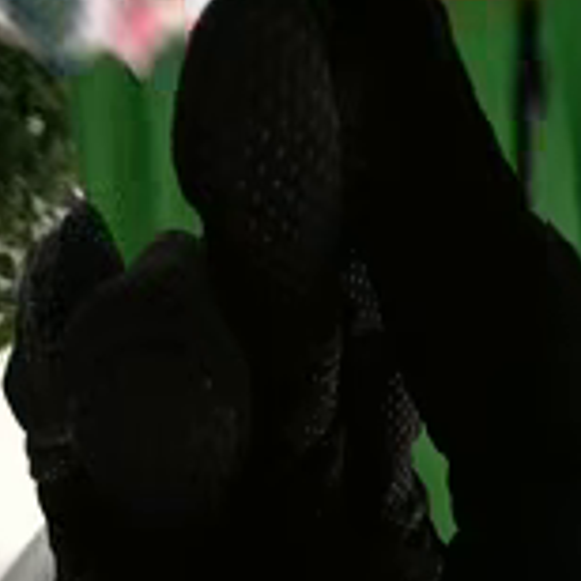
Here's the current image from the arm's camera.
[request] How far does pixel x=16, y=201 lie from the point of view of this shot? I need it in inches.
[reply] Close to 97.9 inches.
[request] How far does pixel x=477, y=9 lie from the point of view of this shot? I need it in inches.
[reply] Close to 48.3 inches.
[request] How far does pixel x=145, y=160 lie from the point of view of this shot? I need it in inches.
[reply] Close to 55.4 inches.
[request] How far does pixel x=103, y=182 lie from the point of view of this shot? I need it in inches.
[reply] Close to 55.2 inches.
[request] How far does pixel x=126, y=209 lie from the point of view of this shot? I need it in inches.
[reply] Close to 55.9 inches.
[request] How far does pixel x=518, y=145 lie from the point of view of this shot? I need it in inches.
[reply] Close to 18.9 inches.
